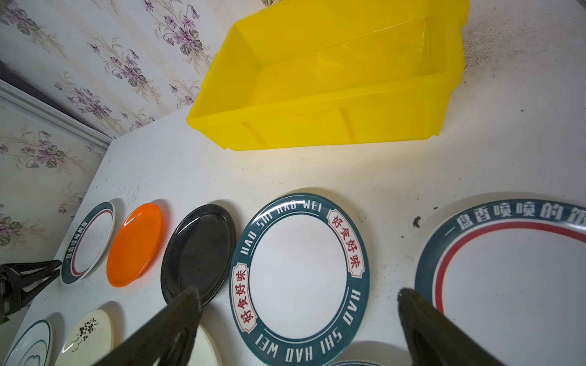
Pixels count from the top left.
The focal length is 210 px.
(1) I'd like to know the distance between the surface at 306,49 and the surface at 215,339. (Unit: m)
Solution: 0.484 m
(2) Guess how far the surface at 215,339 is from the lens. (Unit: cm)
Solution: 26.7 cm
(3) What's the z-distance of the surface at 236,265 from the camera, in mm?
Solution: 279 mm
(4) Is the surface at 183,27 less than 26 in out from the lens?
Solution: yep
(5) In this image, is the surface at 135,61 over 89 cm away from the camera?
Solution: nope
